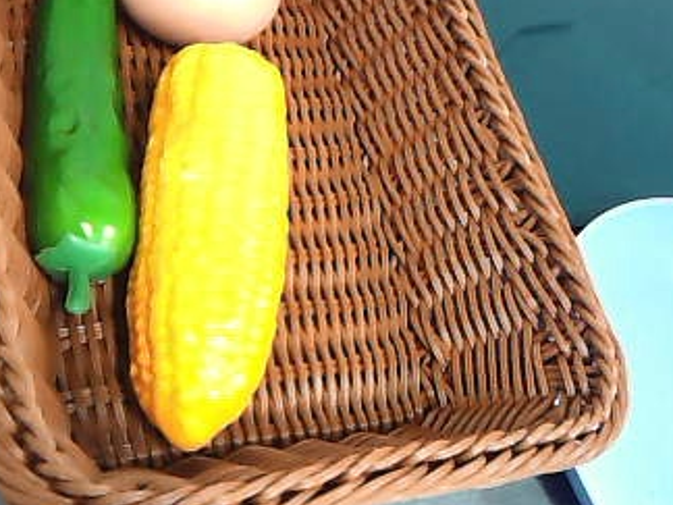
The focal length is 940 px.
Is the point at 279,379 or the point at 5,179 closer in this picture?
the point at 5,179

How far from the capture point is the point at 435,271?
1.134 feet

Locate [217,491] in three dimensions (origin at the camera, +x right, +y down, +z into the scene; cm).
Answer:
(-2.9, 5.8, 22.5)

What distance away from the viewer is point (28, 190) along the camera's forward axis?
284 millimetres

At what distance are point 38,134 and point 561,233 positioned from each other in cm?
17.3

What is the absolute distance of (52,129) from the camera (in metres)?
0.291

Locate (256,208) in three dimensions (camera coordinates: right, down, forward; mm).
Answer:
(-24, -13, 289)

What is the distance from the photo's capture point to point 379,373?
32.9 centimetres

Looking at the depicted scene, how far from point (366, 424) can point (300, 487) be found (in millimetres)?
84

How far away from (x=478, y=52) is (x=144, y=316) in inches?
6.45

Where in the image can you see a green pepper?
(77, 94)

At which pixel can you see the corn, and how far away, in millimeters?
(208,244), 279 millimeters

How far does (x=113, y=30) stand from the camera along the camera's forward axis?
329mm

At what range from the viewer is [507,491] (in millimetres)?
340

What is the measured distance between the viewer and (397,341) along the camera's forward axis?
33.9 cm

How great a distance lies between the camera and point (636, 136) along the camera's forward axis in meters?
0.476

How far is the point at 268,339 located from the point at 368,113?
13.3cm

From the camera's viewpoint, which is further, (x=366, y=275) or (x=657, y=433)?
(x=657, y=433)

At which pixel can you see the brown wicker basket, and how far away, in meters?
[298,479], 0.236 meters

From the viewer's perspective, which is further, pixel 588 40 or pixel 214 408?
pixel 588 40
